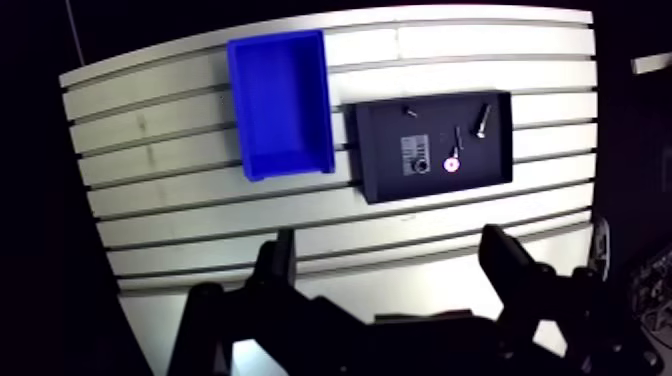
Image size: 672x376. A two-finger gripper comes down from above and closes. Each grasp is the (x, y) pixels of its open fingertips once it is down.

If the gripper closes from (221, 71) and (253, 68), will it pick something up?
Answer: Yes

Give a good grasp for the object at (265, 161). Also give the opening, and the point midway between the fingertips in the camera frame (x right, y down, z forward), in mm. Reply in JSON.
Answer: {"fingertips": [[230, 113], [256, 110]], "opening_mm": 30, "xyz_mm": [-90, -92, 429]}

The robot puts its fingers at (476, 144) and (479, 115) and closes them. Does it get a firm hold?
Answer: No

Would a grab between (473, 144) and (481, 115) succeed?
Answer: No

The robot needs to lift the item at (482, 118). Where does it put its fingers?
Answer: [[465, 119], [494, 131]]

